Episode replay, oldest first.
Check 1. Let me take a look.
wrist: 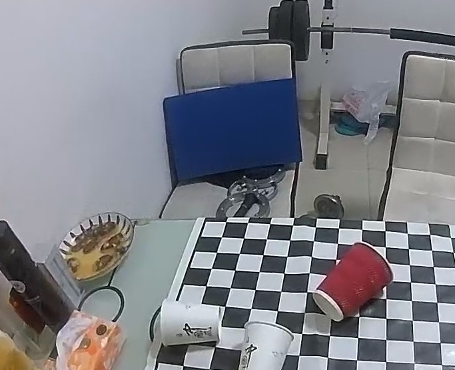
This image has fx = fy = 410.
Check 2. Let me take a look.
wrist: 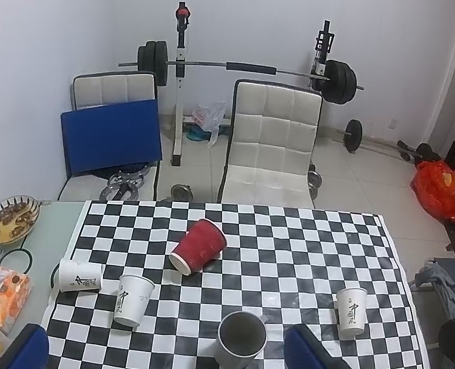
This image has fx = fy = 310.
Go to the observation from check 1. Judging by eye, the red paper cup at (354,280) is 58 cm from the camera.
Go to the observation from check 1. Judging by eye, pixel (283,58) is 135 cm from the camera.
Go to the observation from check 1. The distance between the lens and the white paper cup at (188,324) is 59 cm.
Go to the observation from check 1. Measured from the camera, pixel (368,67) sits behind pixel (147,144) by 101 cm.
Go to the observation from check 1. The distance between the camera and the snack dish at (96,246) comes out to 82 cm.
